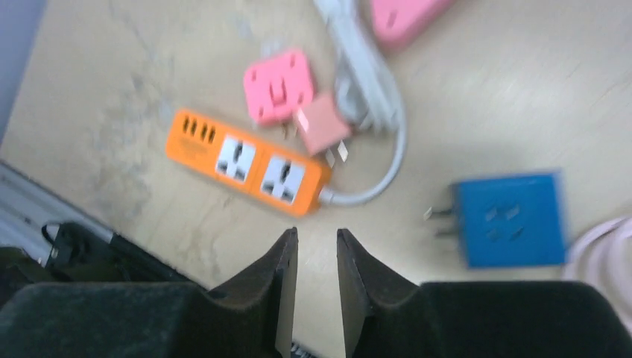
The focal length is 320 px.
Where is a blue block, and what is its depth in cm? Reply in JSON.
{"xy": [507, 206], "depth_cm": 20.4}
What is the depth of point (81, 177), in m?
0.382
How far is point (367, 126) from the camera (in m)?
0.273
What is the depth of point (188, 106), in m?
0.343
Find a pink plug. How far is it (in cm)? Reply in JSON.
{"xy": [277, 78], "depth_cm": 29.7}
